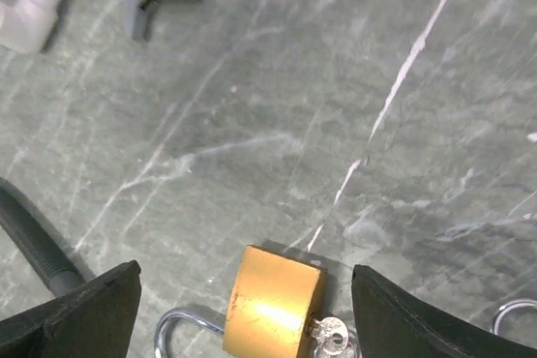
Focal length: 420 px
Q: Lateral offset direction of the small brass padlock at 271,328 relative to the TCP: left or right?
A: right
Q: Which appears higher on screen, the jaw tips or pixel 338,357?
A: the jaw tips
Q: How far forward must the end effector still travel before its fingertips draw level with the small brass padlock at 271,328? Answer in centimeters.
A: approx. 2.1 cm
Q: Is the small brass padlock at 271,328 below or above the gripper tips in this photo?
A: below
